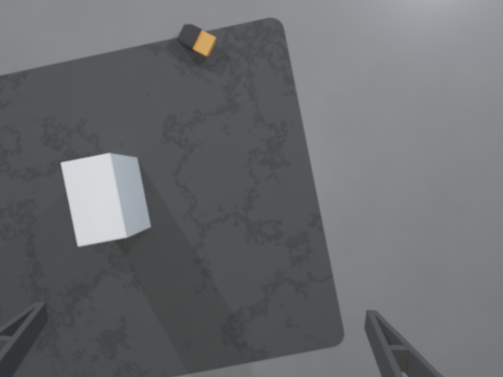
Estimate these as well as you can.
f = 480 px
distance from fingertips to point (425, 193) (centimeters): 38.1
Vertical direction from the gripper axis to the plug in wrist view: up
L/R of the box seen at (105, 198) w.r.t. gripper: left
